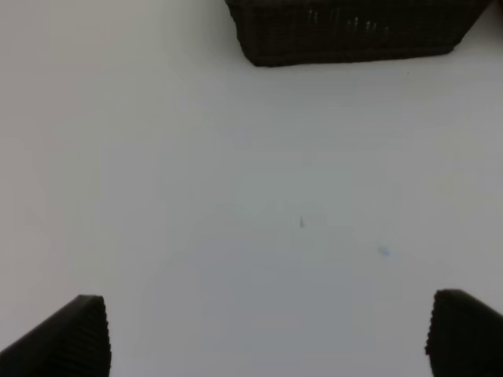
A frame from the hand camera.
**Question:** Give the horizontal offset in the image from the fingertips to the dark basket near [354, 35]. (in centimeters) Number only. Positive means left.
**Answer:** -9.9

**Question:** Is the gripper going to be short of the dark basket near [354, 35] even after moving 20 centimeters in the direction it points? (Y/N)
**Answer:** Y

